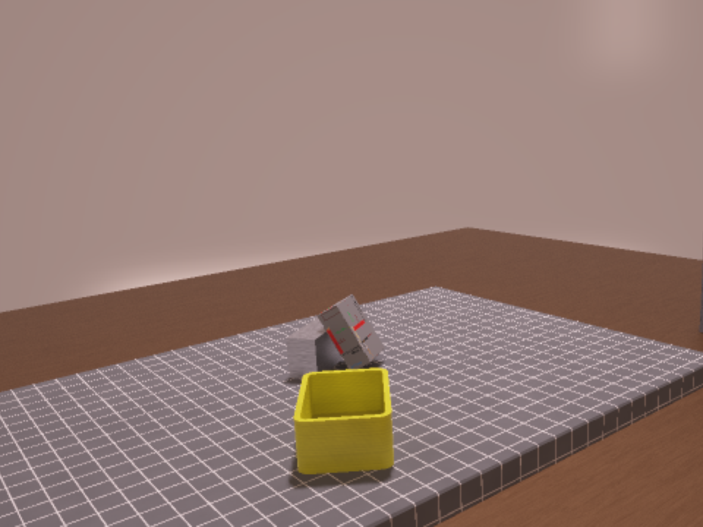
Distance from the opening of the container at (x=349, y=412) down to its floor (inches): 1.8 inches
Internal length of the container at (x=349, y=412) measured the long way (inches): 4.4 inches
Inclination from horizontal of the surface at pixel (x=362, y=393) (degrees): 90 deg
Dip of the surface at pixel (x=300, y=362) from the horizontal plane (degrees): 90 deg
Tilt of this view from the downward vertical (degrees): 78 deg
